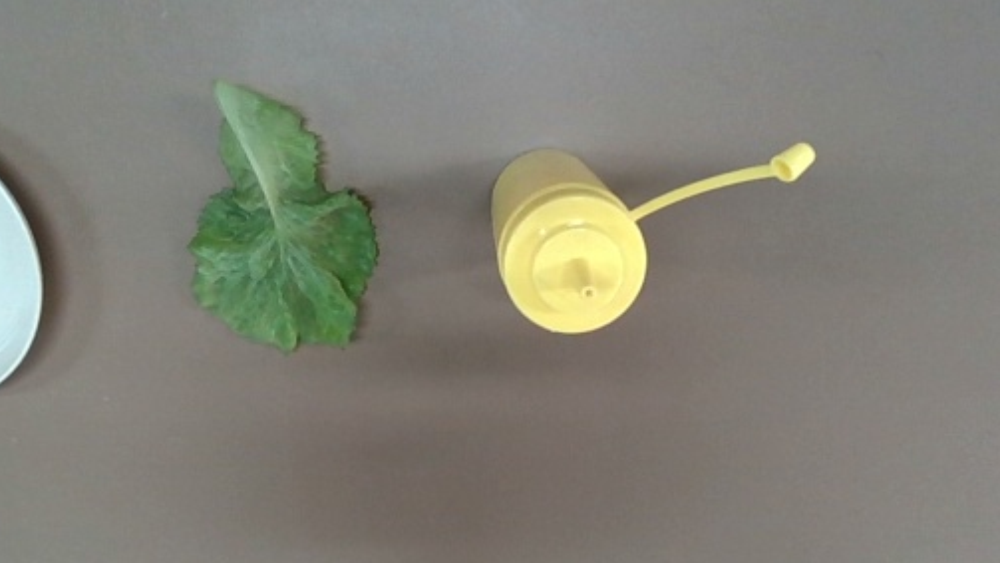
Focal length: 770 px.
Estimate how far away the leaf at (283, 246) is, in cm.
49.5
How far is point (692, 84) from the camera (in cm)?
45.2
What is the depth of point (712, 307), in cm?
49.9
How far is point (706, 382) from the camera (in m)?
0.52
